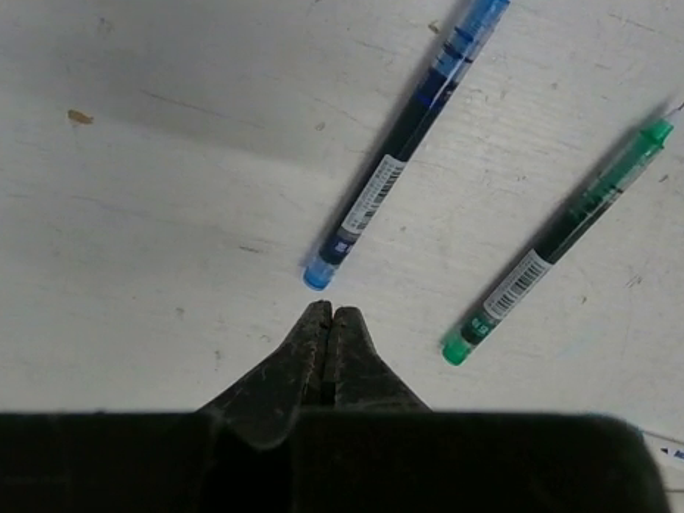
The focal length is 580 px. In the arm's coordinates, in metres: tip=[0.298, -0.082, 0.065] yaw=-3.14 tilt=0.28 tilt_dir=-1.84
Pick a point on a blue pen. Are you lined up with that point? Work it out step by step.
Blue pen: pixel (415, 130)
Where the gripper would land: (329, 207)
Gap right in the picture ≈ 0.026 m
Gap up in the picture ≈ 0.031 m
Picture right, in the arm's axes = (cos(yaw), sin(yaw)) = (cos(-3.14), sin(-3.14)) = (-1.000, -0.002)
Picture up, in the arm's axes = (-sin(yaw), cos(yaw)) = (0.002, -1.000)
Move = gap right × picture right + gap up × picture up = 0.026 × (-1.000, -0.002) + 0.031 × (0.002, -1.000) = (-0.026, -0.031) m
Goal = tip + move = (0.298, -0.082) + (-0.026, -0.031) = (0.272, -0.113) m
Distance to move = √((-0.026)² + (-0.031)²) = 0.040 m
Lined up (within 0.02 m)? 0.040 ≥ 0.02, so no
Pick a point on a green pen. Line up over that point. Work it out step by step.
Green pen: pixel (568, 230)
Where the gripper would land: (329, 207)
Gap right in the picture ≈ 0.080 m
Gap up in the picture ≈ -0.006 m
Picture right, in the arm's axes = (cos(yaw), sin(yaw)) = (cos(-3.14), sin(-3.14)) = (-1.000, -0.002)
Picture up, in the arm's axes = (-sin(yaw), cos(yaw)) = (0.002, -1.000)
Move = gap right × picture right + gap up × picture up = 0.080 × (-1.000, -0.002) + (-0.006) × (0.002, -1.000) = (-0.080, 0.006) m
Goal = tip + move = (0.298, -0.082) + (-0.080, 0.006) = (0.218, -0.076) m
Distance to move = √((-0.080)² + 0.006²) = 0.080 m
Lined up to begin with (within 0.02 m)? 0.080 ≥ 0.02, so no
